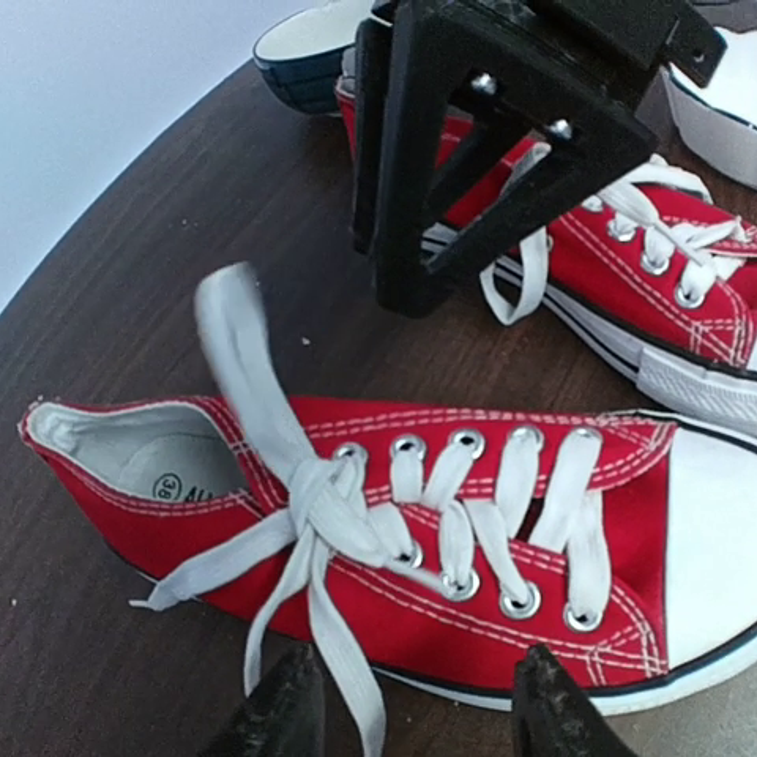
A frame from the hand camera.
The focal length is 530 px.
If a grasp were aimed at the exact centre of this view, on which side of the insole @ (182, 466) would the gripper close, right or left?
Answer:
right
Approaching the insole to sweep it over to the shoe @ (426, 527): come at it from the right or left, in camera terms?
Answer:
left
